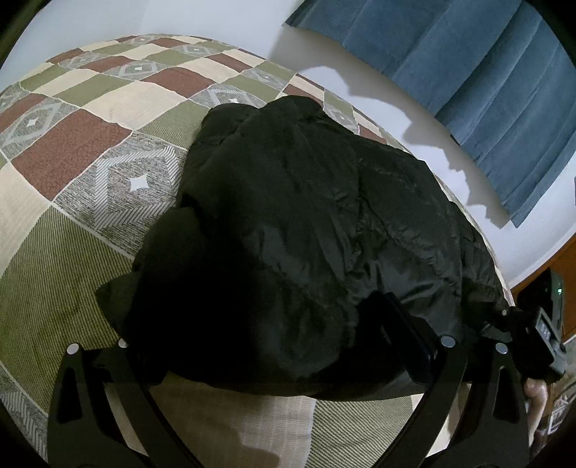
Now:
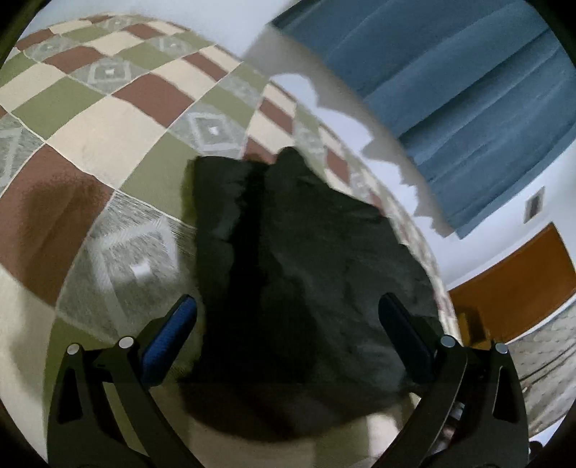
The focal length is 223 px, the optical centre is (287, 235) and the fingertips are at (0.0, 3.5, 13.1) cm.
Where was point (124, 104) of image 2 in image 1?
[150, 84]
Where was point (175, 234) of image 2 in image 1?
[179, 158]
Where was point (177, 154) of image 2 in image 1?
[195, 112]
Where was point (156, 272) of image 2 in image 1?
[151, 183]
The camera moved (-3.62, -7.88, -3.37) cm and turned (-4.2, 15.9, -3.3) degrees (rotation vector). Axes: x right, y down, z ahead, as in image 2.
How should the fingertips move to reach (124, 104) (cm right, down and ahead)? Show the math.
In image 1: (150, 84)
Lens distortion: too large to triangulate
Depth by eye ≈ 16.8 cm
Right of the camera ≈ -18.5 cm
Down from the camera ≈ -14.9 cm
From the fingertips = (right, down, depth) − fingertips = (-18.5, -14.9, 16.8) − (0.0, 3.5, 13.1) = (-18.5, -18.4, 3.7) cm
Would closing now pinch that exact spot? no
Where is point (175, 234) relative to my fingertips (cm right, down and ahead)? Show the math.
In image 1: (179, 158)
Lens distortion: too large to triangulate
Depth by eye ≈ 16.0 cm
Right of the camera ≈ -8.8 cm
Down from the camera ≈ -0.1 cm
From the fingertips = (right, down, depth) − fingertips = (-8.8, -0.1, 16.0) − (0.0, 3.5, 13.1) = (-8.8, -3.6, 2.9) cm
Would closing now pinch that exact spot? no
